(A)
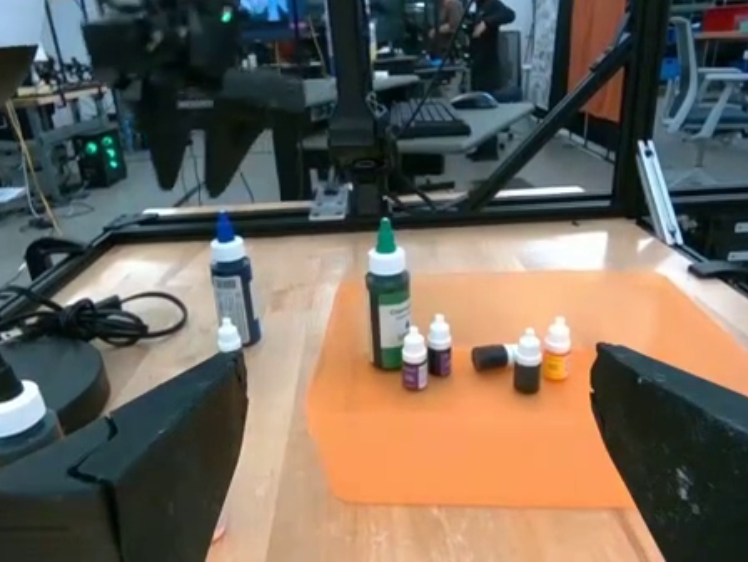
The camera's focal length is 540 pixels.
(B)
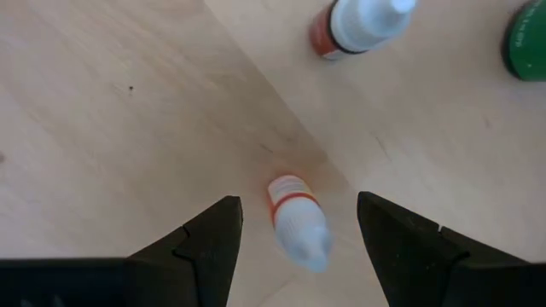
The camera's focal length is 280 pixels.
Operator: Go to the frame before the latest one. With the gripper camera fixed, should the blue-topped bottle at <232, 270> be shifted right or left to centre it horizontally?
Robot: Right.
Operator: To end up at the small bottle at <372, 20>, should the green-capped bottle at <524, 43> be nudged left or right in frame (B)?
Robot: Left.
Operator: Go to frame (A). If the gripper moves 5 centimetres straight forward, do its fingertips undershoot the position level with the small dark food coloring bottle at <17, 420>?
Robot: Yes.
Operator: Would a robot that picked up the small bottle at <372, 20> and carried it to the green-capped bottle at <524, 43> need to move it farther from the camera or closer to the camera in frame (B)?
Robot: Farther.
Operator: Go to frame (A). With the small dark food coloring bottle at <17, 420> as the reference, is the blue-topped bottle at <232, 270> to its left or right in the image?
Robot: Right.
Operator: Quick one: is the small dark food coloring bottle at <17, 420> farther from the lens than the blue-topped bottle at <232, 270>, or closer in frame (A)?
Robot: Closer.
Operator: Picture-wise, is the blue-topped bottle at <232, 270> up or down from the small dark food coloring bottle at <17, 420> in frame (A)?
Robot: Up.
